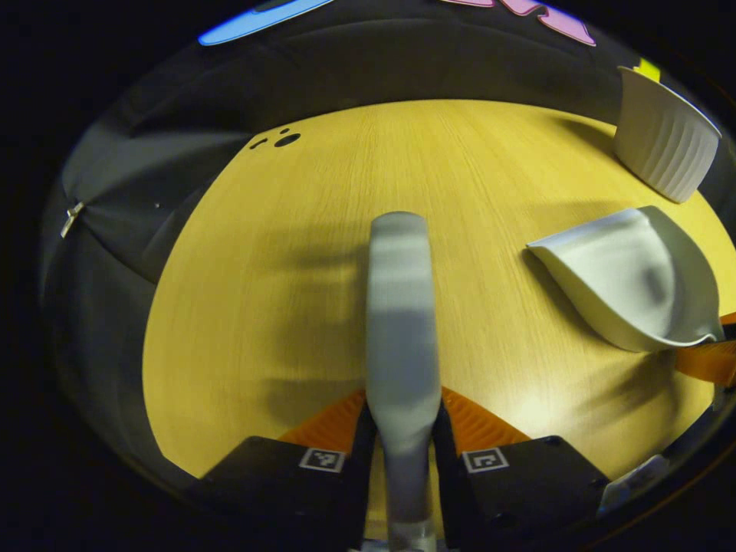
Input: What's the distance from my viewpoint to the spot at <234, 330>, in inches?
Output: 7.7
Input: I want to know how far the spot at <478, 292> is from the camera. In inches, please.
Output: 6.7
Input: camera to the spot at <485, 294> distance pls
In inches, please.
Output: 6.6
Input: Give me the range from the camera to the spot at <450, 239>. In inches, please.
Output: 7.8
Input: Depth reading at the spot at <544, 336>, in inches?
Output: 5.5
